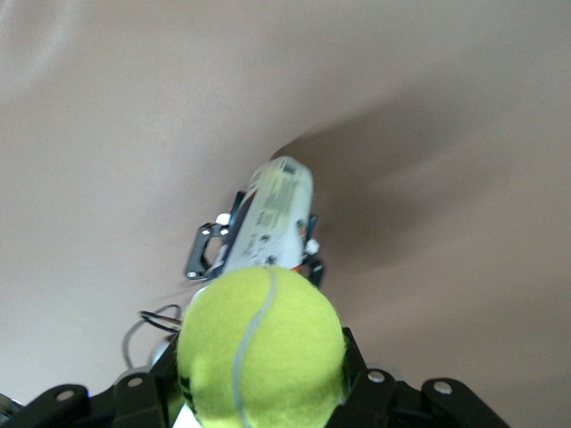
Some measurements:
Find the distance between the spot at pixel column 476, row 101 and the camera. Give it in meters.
0.339 meters

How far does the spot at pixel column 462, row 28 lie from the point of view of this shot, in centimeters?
30.9 centimeters

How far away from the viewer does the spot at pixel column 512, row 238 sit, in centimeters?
41.2 centimeters

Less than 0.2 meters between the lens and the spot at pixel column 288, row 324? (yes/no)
yes

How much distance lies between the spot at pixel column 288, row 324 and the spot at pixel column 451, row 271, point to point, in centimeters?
40.5 centimeters

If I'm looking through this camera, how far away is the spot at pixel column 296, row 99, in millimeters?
377 millimeters

